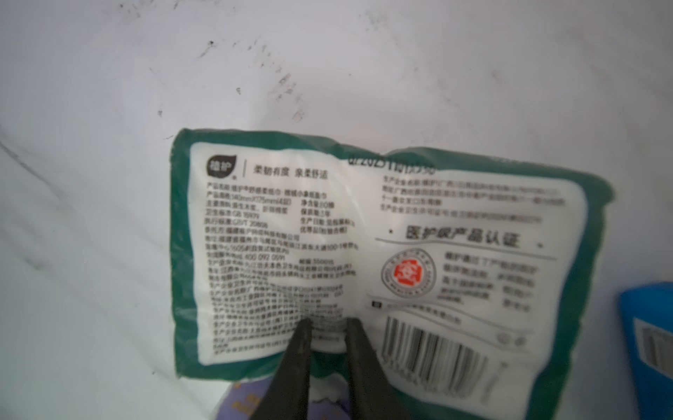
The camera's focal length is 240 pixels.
The surface at <597, 319> sits twelve centimetres from the camera.
The straight-line distance between the surface at <61, 172> and the surface at <597, 319> is thirty centimetres.
The nearer to the camera, of the surface at <61, 172> and the surface at <585, 224>, is the surface at <585, 224>.
Measured point to point, the surface at <585, 224> and the surface at <459, 38> are ten centimetres apart.
The range from the camera to the surface at <172, 56> is thirteen centimetres.
